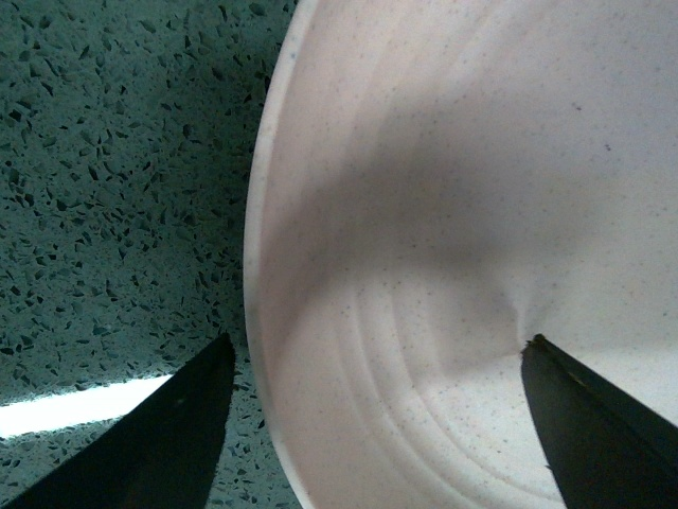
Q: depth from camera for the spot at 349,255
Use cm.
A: 9.5
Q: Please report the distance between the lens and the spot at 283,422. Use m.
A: 0.081
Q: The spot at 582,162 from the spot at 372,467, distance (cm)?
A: 8.5
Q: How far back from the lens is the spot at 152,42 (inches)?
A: 3.4
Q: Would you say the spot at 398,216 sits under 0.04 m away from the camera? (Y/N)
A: N
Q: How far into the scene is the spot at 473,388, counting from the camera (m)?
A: 0.107
